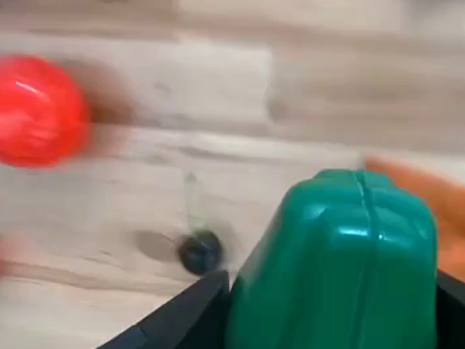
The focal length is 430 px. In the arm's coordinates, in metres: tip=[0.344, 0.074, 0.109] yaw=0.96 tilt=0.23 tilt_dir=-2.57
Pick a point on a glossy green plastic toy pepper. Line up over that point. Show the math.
Glossy green plastic toy pepper: at (334, 300)
Where the gripper would land: (330, 287)
Offset right in the picture ≈ 0.004 m
Offset up in the picture ≈ 0.010 m (measured in the arm's xy plane; from this camera angle, the point appears below the landing spot)
Picture right, in the arm's axes = (cos(yaw), sin(yaw)) = (cos(0.96), sin(0.96)) = (0.574, 0.819)
Picture up, in the arm's axes = (-sin(yaw), cos(yaw)) = (-0.819, 0.574)
Move = offset right × picture right + offset up × picture up = 0.004 × (0.574, 0.819) + 0.010 × (-0.819, 0.574) = (-0.006, 0.009) m
New position = tip + move = (0.344, 0.074) + (-0.006, 0.009) = (0.338, 0.083) m
Distance to move = √((-0.006)² + 0.009²) = 0.011 m
Already lined up (within 0.02 m)? 0.011 < 0.02, so yes
